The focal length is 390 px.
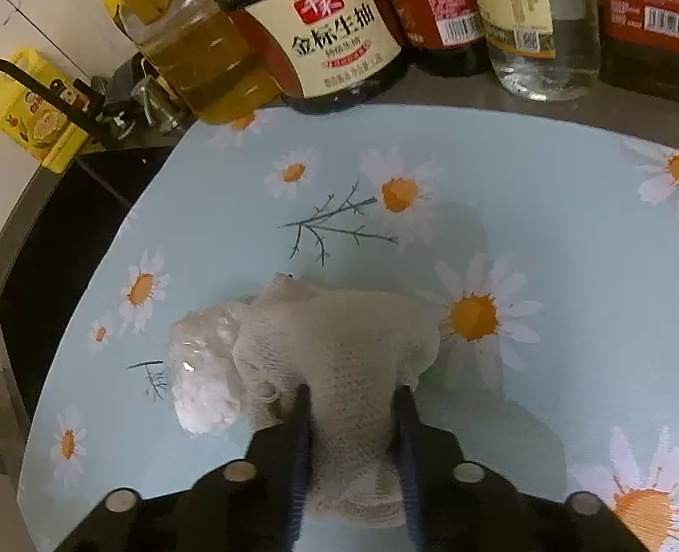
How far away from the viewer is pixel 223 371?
0.446ft

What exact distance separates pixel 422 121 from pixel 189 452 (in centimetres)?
21.8

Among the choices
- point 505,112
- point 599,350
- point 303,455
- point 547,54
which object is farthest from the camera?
point 505,112

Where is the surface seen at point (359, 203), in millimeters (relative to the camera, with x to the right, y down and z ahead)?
(10, -37, 198)

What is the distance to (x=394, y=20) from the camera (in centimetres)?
20.6

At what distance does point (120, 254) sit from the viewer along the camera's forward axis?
28.9 centimetres

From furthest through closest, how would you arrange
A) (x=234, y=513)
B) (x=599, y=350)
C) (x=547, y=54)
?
(x=547, y=54)
(x=599, y=350)
(x=234, y=513)

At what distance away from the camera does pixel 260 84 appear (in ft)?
0.934

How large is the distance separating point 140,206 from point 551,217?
312 millimetres

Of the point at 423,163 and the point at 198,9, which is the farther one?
the point at 198,9

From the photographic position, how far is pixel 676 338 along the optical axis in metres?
0.103

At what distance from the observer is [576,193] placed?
14.8cm

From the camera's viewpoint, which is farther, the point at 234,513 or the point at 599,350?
the point at 599,350

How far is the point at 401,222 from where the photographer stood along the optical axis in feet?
0.593

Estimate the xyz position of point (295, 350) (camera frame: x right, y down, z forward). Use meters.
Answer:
(-0.014, 0.023, 0.120)

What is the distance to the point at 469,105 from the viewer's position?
0.200m

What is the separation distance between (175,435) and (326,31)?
237mm

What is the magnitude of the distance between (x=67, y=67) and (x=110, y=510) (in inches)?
32.17

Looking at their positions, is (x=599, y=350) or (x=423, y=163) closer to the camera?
(x=599, y=350)

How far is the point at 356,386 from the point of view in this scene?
0.110 m

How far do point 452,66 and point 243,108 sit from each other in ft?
0.564

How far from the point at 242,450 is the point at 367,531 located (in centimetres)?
6.8

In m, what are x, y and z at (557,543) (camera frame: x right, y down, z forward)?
(0.044, 0.053, 0.056)
